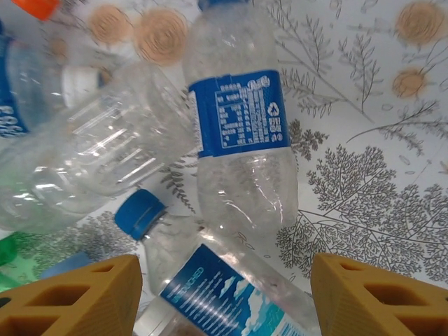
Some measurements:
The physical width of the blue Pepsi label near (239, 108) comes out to 5 cm.
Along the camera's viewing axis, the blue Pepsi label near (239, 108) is 14 cm out.
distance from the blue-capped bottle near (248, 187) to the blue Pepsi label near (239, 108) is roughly 4 cm
